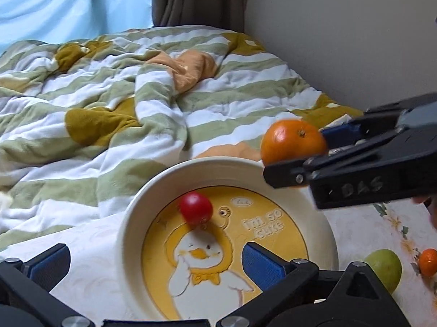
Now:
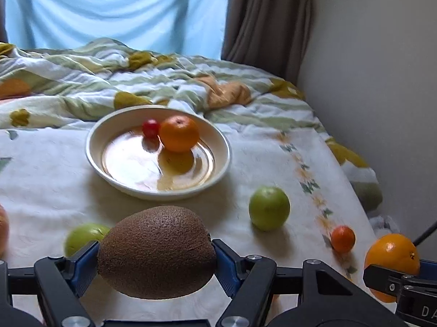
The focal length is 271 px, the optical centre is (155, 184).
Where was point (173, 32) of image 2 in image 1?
[93, 10]
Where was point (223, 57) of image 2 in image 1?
[156, 23]
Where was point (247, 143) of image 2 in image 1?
hidden
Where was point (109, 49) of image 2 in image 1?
[29, 55]
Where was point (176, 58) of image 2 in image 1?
[111, 41]
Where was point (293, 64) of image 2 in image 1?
[236, 10]
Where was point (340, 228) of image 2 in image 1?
[427, 252]
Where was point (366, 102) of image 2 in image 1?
[340, 42]
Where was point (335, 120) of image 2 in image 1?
[304, 64]
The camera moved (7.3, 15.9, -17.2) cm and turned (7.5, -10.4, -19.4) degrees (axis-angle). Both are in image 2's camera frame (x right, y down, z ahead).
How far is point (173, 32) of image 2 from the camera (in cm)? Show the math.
Match in image 1: (93, 10)
Lens distortion: too large to triangulate
Depth ≈ 138.5 cm
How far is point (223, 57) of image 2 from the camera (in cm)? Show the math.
Match in image 1: (156, 23)
Lens distortion: too large to triangulate
Depth ≈ 141.2 cm
